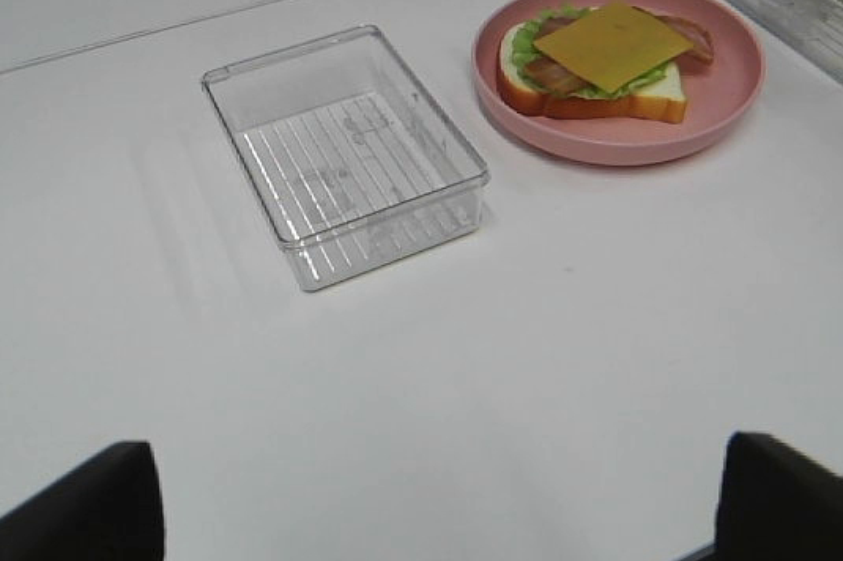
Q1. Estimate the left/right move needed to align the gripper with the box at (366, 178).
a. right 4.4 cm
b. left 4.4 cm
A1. b.

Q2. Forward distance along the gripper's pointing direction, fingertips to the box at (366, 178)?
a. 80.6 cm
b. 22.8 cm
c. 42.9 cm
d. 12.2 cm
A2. c.

